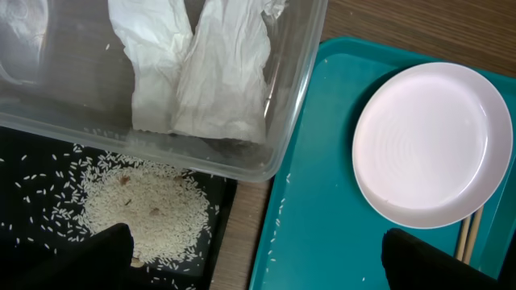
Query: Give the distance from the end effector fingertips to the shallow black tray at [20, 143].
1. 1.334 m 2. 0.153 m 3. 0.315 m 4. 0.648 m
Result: 3
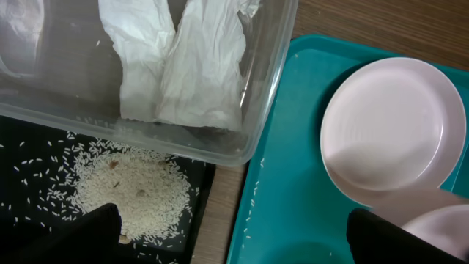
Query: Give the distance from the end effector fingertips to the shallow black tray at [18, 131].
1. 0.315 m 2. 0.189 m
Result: 1
